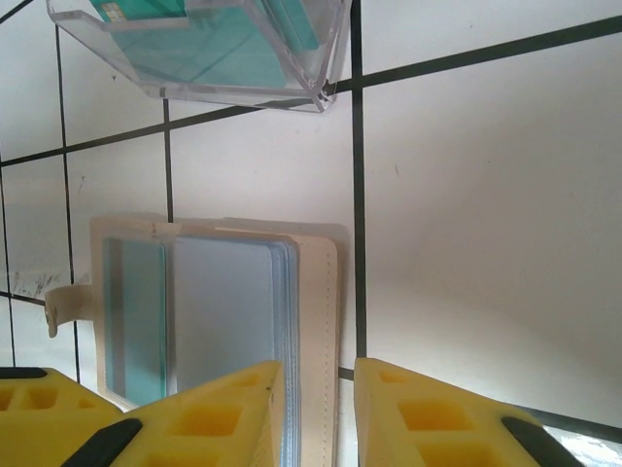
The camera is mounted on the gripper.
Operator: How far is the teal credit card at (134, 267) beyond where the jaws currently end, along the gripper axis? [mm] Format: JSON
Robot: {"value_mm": 96}
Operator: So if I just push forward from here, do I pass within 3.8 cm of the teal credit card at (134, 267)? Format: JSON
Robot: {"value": false}
